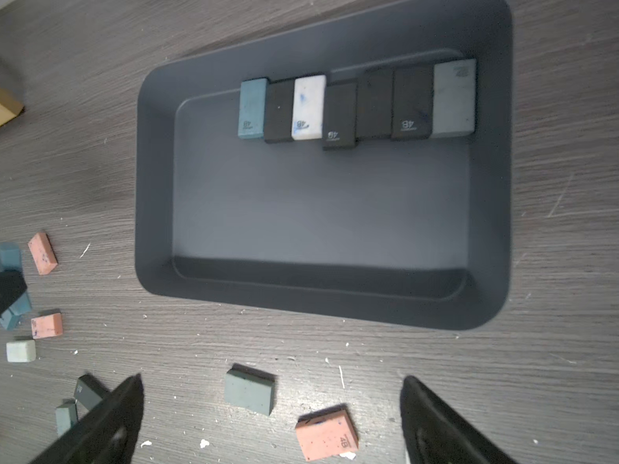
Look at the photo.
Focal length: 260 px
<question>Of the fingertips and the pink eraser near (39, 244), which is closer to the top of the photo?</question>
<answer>the pink eraser near (39, 244)</answer>
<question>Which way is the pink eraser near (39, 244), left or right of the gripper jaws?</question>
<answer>left</answer>
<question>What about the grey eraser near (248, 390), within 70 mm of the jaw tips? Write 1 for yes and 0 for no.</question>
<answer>0</answer>
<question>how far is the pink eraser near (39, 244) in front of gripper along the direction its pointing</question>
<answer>23.1 cm</answer>
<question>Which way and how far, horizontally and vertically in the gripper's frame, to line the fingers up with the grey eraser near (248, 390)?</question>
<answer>left 2.6 cm; down 12.7 cm</answer>
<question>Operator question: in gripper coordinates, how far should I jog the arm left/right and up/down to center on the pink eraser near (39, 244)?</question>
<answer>left 30.4 cm; down 6.9 cm</answer>
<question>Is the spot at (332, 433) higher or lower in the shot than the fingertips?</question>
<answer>lower</answer>
